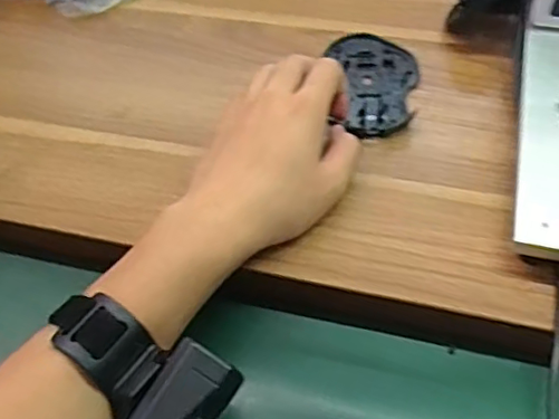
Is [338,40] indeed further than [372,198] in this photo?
Yes

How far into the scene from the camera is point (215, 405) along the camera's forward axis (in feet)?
1.025

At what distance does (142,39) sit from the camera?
54.9 centimetres

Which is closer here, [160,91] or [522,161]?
[522,161]

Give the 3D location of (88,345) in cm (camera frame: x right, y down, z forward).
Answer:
(-9.2, 6.6, 30.6)

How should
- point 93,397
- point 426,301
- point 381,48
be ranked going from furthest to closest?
1. point 381,48
2. point 426,301
3. point 93,397

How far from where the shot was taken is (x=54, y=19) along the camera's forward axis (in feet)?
1.925

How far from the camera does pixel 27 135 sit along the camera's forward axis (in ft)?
1.503

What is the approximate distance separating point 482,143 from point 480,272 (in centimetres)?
11.0

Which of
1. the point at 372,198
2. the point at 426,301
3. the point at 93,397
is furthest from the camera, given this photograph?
the point at 372,198

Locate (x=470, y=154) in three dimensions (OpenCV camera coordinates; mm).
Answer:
(126, -36, 443)

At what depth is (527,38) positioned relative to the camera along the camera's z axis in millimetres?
486

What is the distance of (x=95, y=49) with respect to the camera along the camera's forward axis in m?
0.553

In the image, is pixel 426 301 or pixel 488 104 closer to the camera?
pixel 426 301

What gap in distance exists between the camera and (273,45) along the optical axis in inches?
20.86

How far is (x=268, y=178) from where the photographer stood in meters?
0.374

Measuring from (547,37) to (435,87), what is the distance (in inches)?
3.26

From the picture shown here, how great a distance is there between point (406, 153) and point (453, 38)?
143 mm

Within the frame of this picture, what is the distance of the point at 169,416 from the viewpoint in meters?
0.300

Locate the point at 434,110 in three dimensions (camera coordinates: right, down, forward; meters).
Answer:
(0.110, -0.070, 0.474)

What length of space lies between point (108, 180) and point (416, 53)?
0.257 m

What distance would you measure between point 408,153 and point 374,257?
0.308 ft

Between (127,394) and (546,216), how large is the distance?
24.7 centimetres
